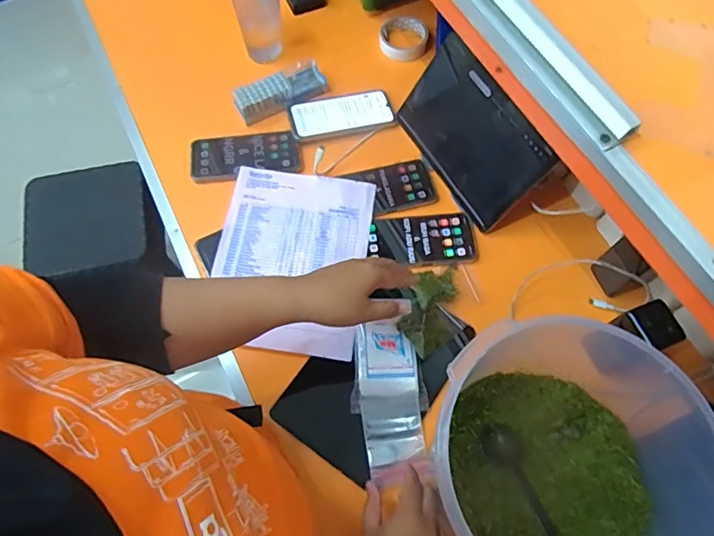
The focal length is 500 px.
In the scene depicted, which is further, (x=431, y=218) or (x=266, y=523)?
(x=431, y=218)

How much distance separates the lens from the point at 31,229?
1211 mm

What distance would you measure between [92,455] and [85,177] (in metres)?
1.152

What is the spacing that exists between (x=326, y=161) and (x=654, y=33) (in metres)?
0.452

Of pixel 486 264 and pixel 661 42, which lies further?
pixel 486 264

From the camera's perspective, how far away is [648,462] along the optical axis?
55.9 cm

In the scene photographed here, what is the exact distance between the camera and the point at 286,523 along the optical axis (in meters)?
0.409

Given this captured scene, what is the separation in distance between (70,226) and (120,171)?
0.185 metres

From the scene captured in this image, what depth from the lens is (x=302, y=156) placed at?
786 millimetres

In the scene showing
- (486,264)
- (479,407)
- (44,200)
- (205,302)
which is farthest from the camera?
(44,200)

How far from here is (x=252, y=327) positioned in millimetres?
496

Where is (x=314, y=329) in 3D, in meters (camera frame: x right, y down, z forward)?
(-0.058, 0.084, 0.677)

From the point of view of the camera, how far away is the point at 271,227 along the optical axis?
0.740m

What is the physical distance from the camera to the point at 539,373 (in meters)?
0.594

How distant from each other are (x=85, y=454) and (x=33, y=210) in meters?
1.196

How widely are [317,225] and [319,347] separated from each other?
0.185 meters

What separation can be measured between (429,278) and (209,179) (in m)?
0.375

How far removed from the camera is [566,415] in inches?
22.10

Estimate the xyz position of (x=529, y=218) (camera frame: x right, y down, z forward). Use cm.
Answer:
(25.9, -7.5, 74.9)

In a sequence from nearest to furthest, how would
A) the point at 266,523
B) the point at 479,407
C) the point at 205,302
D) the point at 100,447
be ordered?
the point at 100,447 < the point at 266,523 < the point at 205,302 < the point at 479,407

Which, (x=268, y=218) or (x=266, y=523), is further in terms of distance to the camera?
(x=268, y=218)

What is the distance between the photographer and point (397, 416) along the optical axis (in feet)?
2.056

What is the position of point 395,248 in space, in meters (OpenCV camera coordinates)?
(0.057, -0.028, 0.736)
